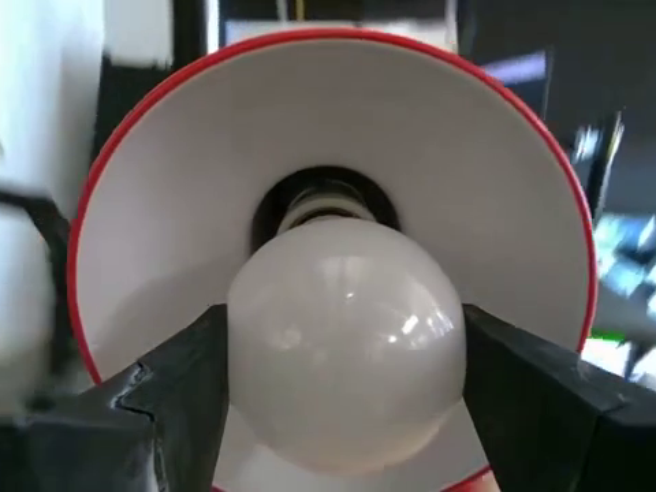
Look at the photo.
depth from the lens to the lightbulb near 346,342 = 3.4 inches
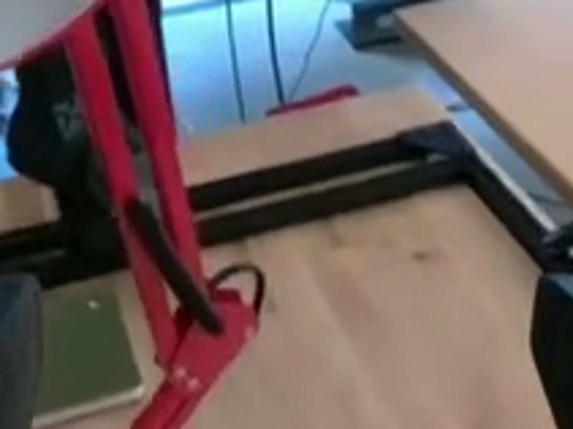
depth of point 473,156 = 35.5 inches
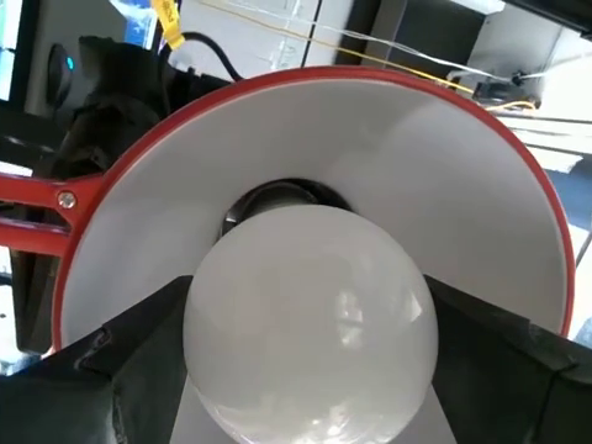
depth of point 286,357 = 3.2 inches
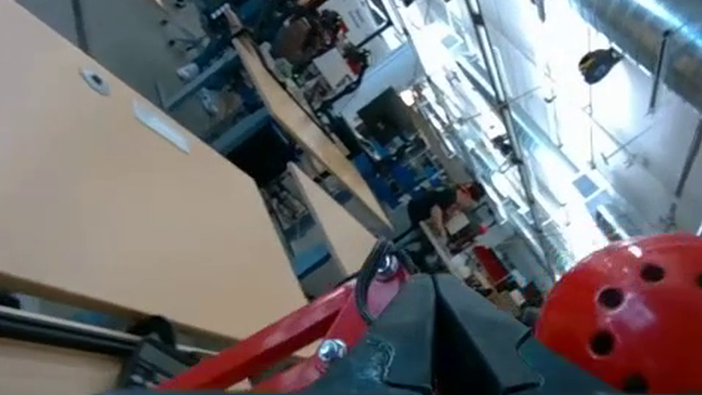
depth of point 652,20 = 95.4 inches
